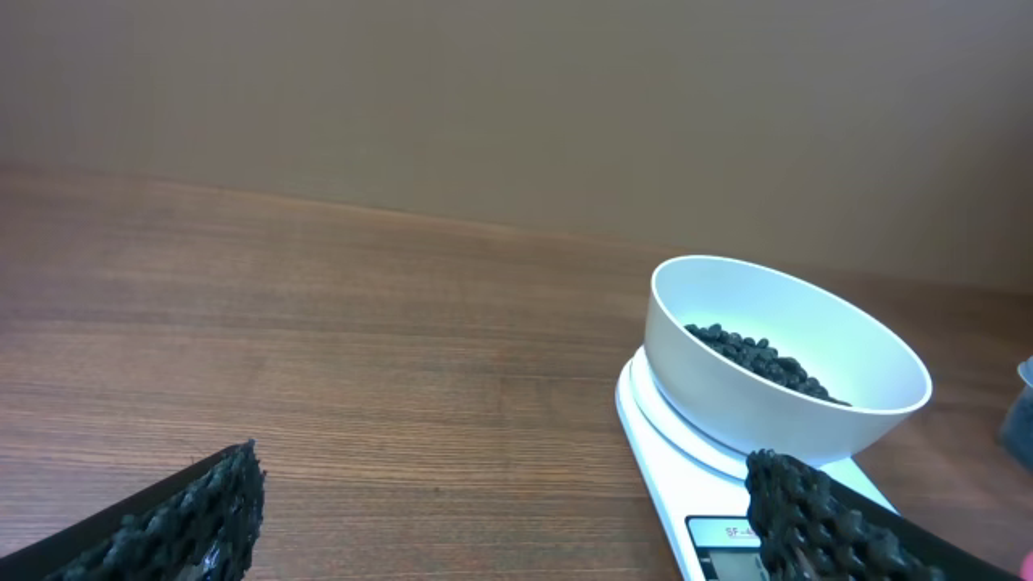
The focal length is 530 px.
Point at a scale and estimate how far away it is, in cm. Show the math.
Position in the image: (694, 468)
Edges: (647, 487), (735, 451)
Apparent size = √((735 − 647)² + (487 − 451)²) = 95 px
Actual size ≈ 5.5 cm
Depth = focal length × actual size ÷ apparent size = 530 × 5.5 ÷ 95 = 30.7 cm
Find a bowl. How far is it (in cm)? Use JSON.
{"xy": [712, 289], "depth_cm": 39.8}
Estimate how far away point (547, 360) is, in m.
0.414
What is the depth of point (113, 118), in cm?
51.8
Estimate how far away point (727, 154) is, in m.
0.613
